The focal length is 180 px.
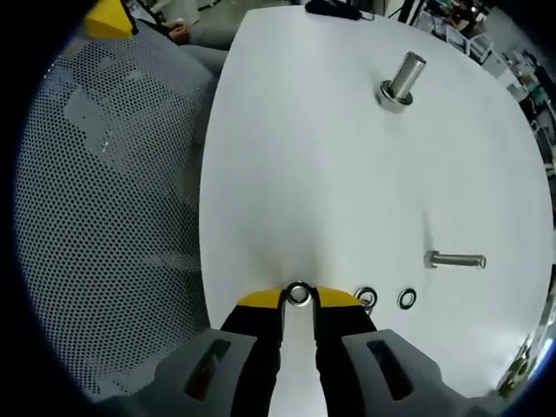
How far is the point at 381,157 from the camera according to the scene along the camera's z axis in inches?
5.56

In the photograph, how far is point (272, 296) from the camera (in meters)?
0.092

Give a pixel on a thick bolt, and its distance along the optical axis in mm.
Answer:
[400, 83], 118 mm

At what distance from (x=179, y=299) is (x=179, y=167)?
12.3cm

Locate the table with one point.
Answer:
(287,130)

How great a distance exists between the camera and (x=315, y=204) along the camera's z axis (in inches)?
5.34

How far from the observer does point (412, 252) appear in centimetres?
12.6

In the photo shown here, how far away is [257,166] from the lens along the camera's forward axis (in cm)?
14.3

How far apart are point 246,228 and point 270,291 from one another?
5.4 centimetres

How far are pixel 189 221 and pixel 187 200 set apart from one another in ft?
0.067

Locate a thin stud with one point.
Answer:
[454,259]

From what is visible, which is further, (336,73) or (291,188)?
(336,73)

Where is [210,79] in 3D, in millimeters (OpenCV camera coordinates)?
(-102, -163, 176)

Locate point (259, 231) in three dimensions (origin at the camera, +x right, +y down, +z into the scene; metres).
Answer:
(-0.023, 0.017, 0.133)

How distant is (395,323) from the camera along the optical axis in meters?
0.115

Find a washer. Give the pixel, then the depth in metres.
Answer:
(299,294), 0.124 metres

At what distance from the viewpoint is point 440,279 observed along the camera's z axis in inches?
4.70

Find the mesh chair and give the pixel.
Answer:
[104, 217]

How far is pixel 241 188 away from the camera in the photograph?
0.140m

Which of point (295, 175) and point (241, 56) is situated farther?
point (241, 56)

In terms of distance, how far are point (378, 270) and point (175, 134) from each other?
0.717 feet
